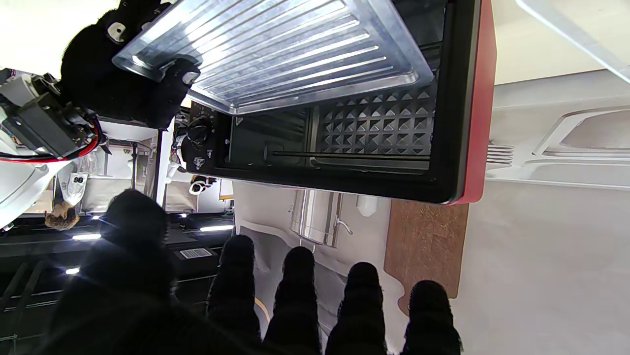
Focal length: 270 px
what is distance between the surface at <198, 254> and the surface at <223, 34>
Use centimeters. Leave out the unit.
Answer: 435.6
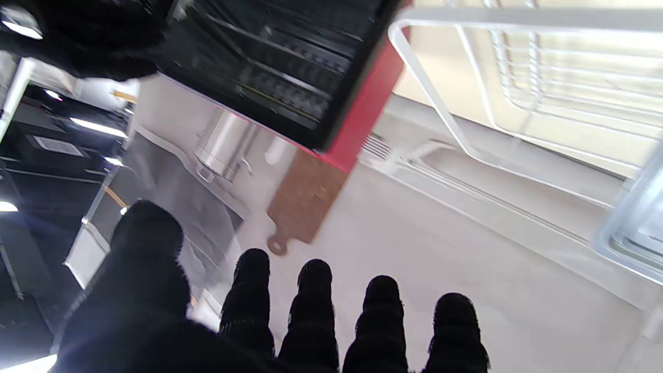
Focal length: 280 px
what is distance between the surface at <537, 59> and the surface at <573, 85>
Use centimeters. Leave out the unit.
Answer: 5.4
